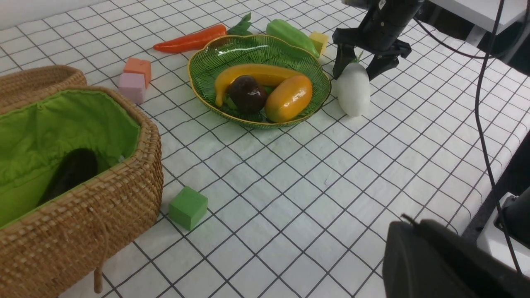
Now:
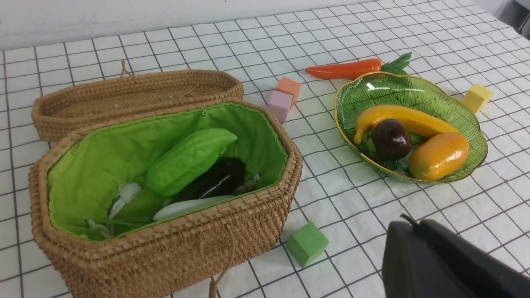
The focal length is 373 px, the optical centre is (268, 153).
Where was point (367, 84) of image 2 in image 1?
[216, 50]
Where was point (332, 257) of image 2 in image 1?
[216, 212]
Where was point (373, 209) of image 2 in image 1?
[246, 161]
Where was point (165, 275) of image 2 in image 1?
[39, 277]
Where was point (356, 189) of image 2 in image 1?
[228, 147]
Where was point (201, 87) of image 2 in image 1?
[40, 85]
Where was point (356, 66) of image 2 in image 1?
[202, 34]
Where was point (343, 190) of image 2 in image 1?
[215, 151]
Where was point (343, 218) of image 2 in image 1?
[220, 176]
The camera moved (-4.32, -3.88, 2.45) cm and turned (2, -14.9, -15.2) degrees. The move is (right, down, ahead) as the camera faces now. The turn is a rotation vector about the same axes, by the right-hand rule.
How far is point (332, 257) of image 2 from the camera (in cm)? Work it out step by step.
Match in image 1: (216, 212)
Lens distortion: small
Corrected for the turn = (216, 212) rotated by (-2, 14.9, 15.2) degrees = (297, 222)
Parallax in x = 297 − 332 = -35 px
Pixels from centre = 297 − 268 = 29 px
Depth = (focal length × move right − pixels from centre × move ahead) ÷ parallax = (373 × (-4.32) − 29 × 2.45) ÷ (-35) = (-1611.36 − 71.05) ÷ (-35) = -1682.41 ÷ (-35) = 48.1 cm
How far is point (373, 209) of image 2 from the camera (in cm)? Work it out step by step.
Match in image 1: (246, 161)
Lens distortion: small
Corrected for the turn = (246, 161) rotated by (-2, 14.9, 15.2) degrees = (340, 181)
Parallax in x = 340 − 373 = -33 px
Pixels from centre = 340 − 268 = 72 px
Depth = (focal length × move right − pixels from centre × move ahead) ÷ parallax = (373 × (-4.32) − 72 × 2.45) ÷ (-33) = (-1611.36 − 176.4) ÷ (-33) = -1787.76 ÷ (-33) = 54.2 cm
